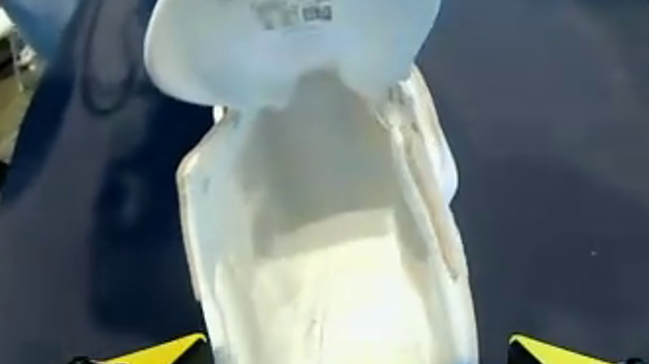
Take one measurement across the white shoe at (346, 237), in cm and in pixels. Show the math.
Real size: about 8.1 cm
Edge pixels: (187, 254), (455, 227)
Size in pixels = sqrt((455 - 187)^2 + (254 - 227)^2) = 269 px
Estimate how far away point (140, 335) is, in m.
0.212
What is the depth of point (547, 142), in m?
0.239
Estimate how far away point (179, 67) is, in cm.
9.6
